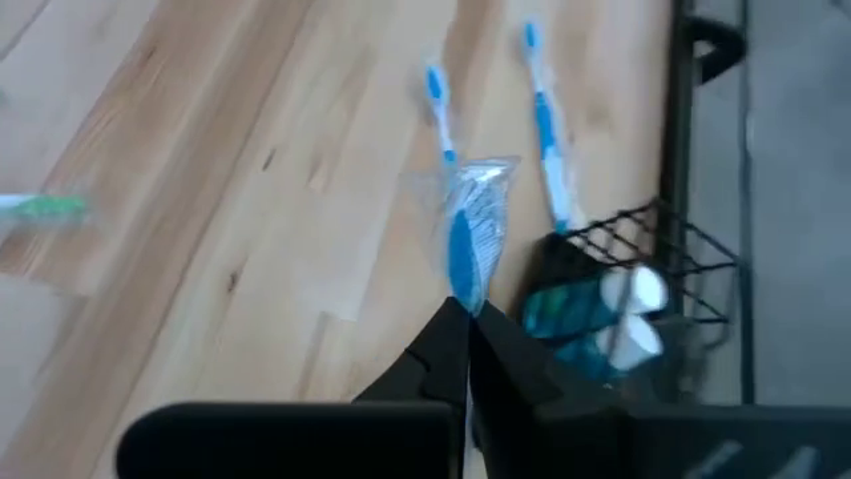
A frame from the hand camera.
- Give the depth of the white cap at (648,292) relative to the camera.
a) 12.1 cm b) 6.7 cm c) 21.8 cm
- c
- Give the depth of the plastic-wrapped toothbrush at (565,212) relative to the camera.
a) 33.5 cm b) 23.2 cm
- a
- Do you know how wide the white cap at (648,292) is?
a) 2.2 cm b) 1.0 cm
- a
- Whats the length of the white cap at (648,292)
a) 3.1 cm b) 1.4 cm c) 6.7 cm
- a
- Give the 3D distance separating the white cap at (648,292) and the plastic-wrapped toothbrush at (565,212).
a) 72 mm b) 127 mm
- b
